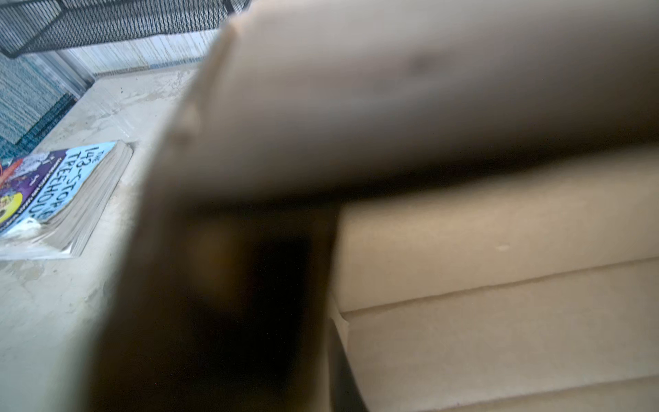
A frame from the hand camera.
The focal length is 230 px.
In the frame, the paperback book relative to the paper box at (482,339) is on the left.
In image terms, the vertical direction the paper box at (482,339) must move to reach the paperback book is up.
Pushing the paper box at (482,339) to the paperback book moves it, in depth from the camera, farther
